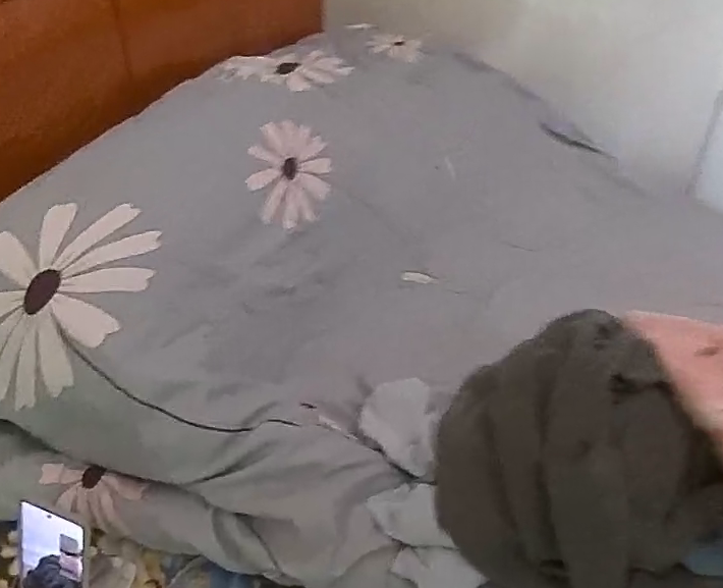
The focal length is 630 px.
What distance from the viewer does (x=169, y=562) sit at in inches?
21.01

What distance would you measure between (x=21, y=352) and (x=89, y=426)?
109mm

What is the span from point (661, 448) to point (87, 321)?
20.16 inches

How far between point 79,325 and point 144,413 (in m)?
0.110

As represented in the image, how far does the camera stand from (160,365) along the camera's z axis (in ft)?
1.851

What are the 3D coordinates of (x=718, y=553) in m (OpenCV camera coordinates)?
(0.242, 0.171, 0.351)

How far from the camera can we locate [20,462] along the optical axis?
58.9 cm

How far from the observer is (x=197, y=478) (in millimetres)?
539

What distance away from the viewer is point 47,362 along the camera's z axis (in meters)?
0.565

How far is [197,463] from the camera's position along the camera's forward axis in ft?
1.772

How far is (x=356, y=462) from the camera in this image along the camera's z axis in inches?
20.16

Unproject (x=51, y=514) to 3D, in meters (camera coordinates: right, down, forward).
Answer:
(-0.284, 0.170, 0.486)

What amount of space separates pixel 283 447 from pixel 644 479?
0.982 feet

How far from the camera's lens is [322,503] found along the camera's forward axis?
0.508m

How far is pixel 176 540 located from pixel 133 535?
4.7cm

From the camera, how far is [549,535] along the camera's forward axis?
16.58 inches

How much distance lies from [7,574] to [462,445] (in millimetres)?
471

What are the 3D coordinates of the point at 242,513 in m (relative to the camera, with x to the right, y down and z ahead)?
(-0.110, 0.187, 0.528)
